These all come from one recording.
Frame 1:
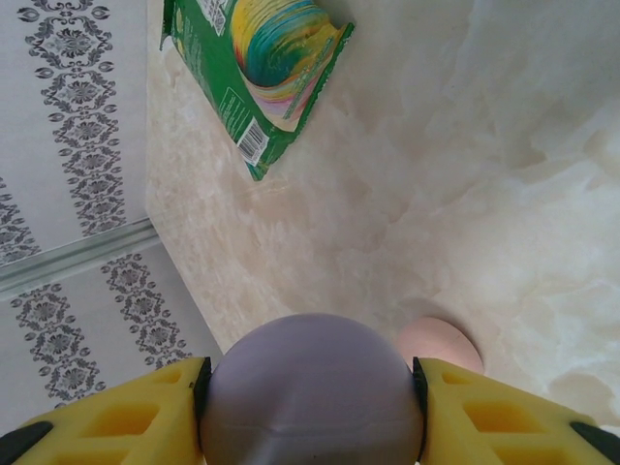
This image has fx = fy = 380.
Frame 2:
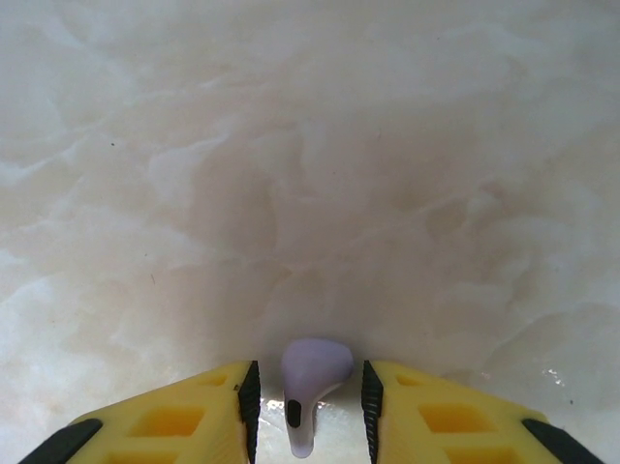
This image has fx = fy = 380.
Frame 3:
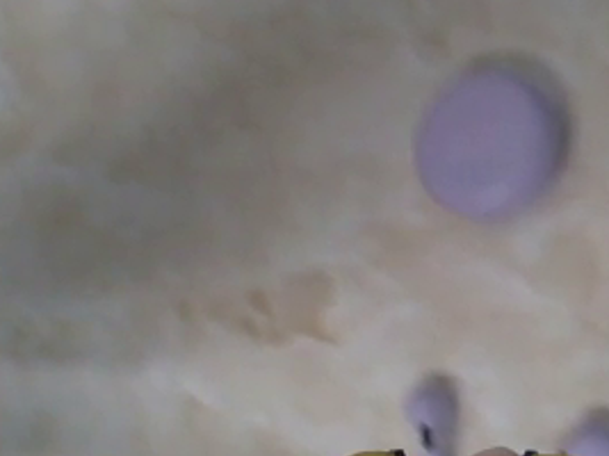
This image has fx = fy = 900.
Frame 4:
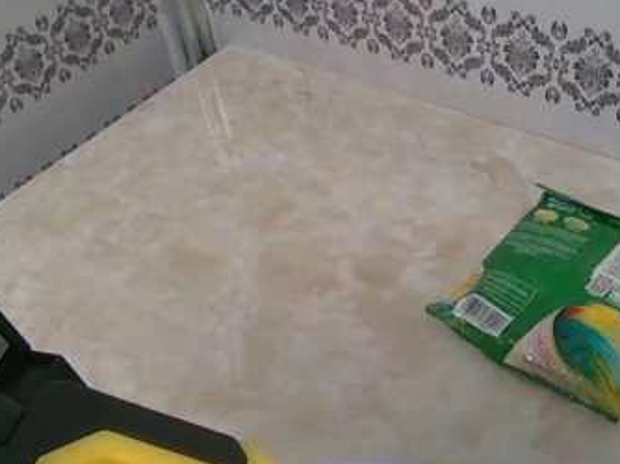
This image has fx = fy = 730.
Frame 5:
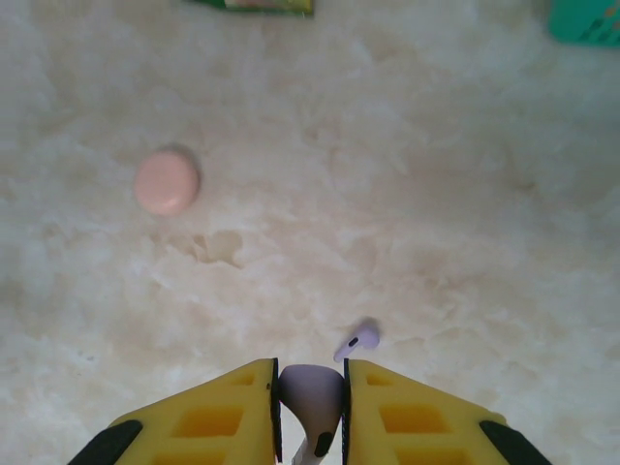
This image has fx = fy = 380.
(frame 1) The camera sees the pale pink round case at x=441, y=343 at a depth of 190 millimetres.
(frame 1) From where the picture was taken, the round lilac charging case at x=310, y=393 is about 73 millimetres away.
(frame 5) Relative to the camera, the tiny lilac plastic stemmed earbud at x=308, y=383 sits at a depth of 83 millimetres.
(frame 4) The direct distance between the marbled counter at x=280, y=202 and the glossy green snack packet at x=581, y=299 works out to 260 millimetres.
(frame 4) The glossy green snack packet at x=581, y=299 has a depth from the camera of 450 millimetres.
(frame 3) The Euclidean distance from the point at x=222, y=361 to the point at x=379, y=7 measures 145 millimetres.
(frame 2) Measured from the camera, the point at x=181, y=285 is 95 millimetres away.
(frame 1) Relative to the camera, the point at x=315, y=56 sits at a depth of 184 millimetres.
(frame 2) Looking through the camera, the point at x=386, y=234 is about 87 millimetres away.
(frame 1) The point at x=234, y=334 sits 523 millimetres from the camera.
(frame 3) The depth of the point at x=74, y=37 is 443 millimetres.
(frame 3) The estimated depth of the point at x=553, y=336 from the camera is 270 millimetres.
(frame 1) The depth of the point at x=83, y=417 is 64 millimetres.
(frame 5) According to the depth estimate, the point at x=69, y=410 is 279 millimetres from the camera.
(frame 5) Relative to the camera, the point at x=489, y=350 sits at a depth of 239 millimetres.
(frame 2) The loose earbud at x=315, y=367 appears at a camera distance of 90 millimetres.
